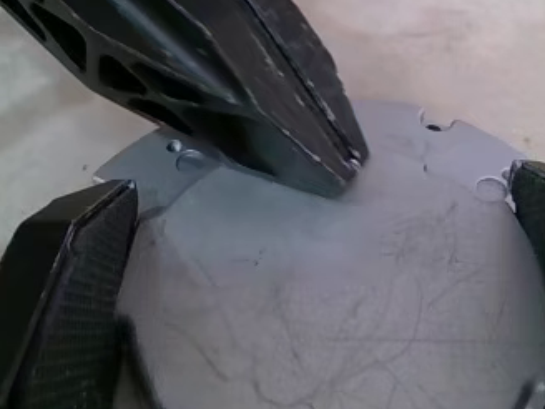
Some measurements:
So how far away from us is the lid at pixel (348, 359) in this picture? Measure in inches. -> Around 3.4 in.
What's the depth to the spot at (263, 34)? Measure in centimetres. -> Around 9.6 cm.
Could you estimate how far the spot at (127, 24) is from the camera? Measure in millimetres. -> Around 90 mm.
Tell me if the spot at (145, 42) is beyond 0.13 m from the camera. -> No.
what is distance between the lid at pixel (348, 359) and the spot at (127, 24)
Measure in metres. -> Around 0.055 m.
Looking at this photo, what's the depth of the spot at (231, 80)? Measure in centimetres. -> Around 9.2 cm.
